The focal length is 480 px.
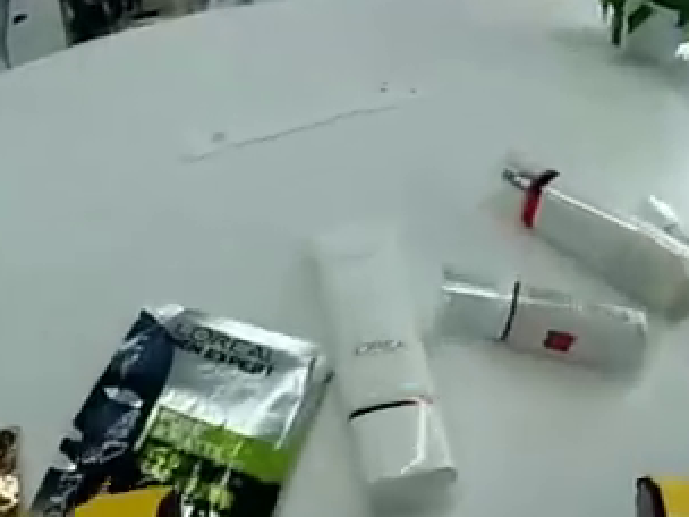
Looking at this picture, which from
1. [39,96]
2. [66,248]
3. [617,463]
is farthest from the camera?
[39,96]

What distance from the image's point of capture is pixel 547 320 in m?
0.234

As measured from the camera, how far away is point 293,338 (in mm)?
260

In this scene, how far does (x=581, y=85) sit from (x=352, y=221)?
465 millimetres

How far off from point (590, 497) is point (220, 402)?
0.185m

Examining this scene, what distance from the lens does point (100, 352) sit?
0.251 meters

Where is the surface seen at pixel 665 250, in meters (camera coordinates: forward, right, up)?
(0.259, 0.205, 0.006)

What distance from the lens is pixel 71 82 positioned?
23.18 inches

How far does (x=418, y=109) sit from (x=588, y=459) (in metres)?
0.384

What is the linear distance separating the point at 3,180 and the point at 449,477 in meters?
0.484

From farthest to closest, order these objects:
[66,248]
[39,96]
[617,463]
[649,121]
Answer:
1. [39,96]
2. [649,121]
3. [66,248]
4. [617,463]

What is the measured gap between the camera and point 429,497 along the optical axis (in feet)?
0.631

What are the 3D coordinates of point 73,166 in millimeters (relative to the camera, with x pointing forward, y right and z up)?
(407, -266, 88)

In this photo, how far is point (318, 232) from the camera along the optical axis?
1.081 feet

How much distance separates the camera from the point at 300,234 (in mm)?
328

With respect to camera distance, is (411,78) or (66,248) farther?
(411,78)

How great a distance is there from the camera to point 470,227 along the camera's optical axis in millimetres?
335

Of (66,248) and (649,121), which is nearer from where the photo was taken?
(66,248)

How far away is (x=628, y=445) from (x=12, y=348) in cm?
36.6

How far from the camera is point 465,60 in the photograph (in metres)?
0.622

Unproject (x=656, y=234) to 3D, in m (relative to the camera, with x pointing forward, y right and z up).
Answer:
(0.268, 0.204, 0.017)

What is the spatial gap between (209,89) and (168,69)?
0.393ft

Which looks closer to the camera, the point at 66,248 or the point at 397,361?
the point at 397,361
